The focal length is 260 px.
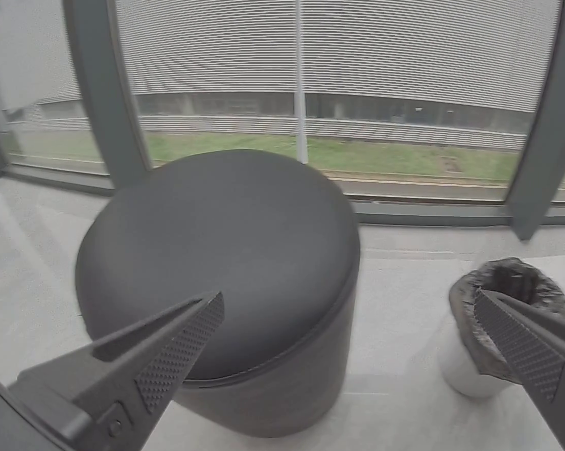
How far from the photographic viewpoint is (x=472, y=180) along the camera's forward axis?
0.745 meters

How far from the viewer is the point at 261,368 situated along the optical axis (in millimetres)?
188

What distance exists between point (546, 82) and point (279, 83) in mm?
822

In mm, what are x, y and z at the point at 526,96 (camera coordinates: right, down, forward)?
(712, -354, 503)

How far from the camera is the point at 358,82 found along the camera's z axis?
629 millimetres

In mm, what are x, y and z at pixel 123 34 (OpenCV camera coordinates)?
(-557, -569, 678)

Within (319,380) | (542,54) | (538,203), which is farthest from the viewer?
(538,203)

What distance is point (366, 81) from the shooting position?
622 millimetres

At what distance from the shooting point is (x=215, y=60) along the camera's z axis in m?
0.682

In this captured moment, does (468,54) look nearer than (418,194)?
Yes

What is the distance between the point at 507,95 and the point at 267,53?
72.2 centimetres

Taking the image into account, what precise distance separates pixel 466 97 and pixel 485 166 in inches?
10.53

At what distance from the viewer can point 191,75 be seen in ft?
2.399

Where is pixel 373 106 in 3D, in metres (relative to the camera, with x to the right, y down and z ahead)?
(0.250, -0.332, 0.666)

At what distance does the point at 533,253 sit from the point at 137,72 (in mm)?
1463

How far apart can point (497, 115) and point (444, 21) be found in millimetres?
337

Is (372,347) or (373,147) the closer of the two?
(372,347)

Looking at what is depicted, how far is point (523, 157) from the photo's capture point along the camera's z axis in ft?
2.038

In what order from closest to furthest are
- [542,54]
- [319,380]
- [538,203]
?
1. [319,380]
2. [542,54]
3. [538,203]

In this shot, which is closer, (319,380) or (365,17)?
(319,380)

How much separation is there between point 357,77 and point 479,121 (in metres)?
0.404

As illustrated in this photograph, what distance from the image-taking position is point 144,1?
1.949ft

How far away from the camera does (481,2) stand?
384 millimetres
